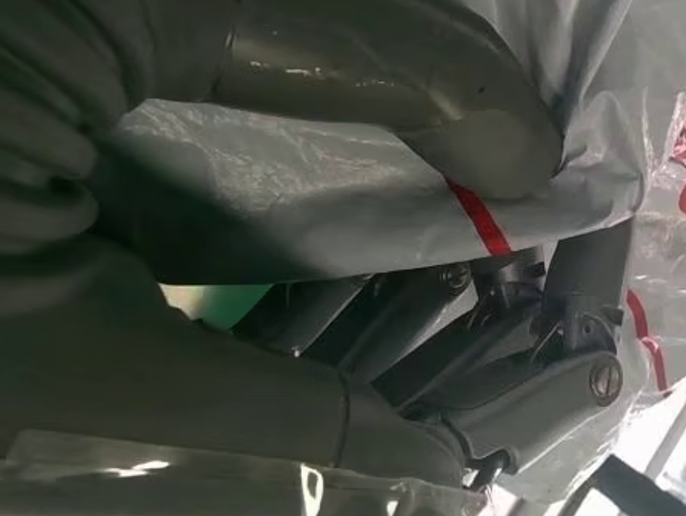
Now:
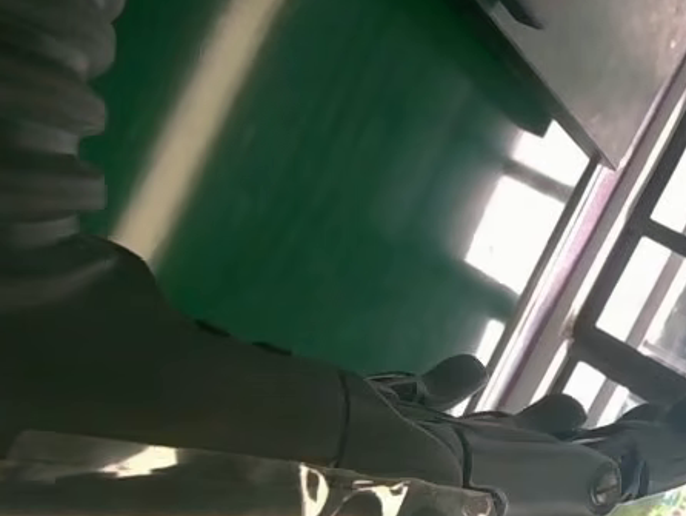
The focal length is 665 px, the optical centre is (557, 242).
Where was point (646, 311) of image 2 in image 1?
[668, 441]
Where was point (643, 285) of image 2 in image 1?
[667, 413]
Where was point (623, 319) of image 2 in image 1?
[643, 449]
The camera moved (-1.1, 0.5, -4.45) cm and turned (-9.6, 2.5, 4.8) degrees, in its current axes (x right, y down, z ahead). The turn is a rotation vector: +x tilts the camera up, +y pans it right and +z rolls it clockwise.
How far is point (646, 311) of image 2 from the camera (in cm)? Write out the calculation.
In image 1: (668, 441)
Lens distortion: small
Without the rotation = (668, 441) rotated by (9.6, -2.5, -4.8) degrees = (646, 315)
Parallax in y = 315 - 311 = 4 px, too small to triangulate
Depth ≈ 247.2 cm
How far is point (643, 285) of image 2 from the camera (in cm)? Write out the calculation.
In image 1: (667, 413)
Lens distortion: small
Without the rotation = (667, 413) rotated by (9.6, -2.5, -4.8) degrees = (644, 289)
Parallax in y = 289 - 285 = 4 px, too small to triangulate
Depth ≈ 248.2 cm
